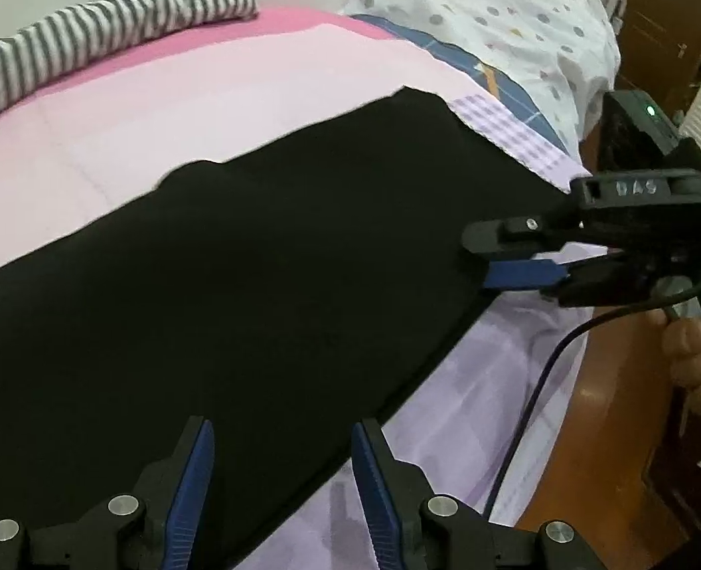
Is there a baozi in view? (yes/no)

No.

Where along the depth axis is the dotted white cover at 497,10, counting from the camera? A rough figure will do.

Around 797mm.

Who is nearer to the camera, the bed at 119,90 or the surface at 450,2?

The bed at 119,90.

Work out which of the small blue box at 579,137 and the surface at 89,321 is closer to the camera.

Not in frame.

